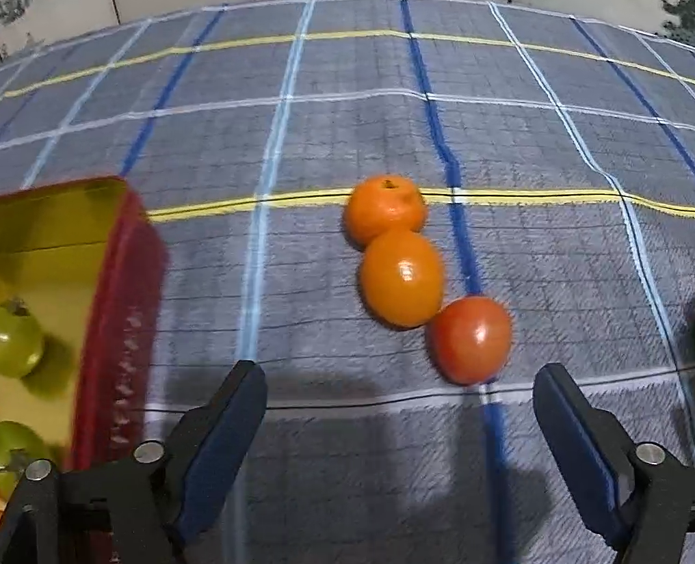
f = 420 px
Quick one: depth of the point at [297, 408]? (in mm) about 162 mm
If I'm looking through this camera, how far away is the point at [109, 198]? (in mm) about 180 mm
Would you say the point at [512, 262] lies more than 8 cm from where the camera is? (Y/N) Y
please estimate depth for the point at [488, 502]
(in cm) about 13.6 cm
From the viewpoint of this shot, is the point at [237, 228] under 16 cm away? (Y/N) N
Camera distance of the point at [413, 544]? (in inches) about 5.1 in
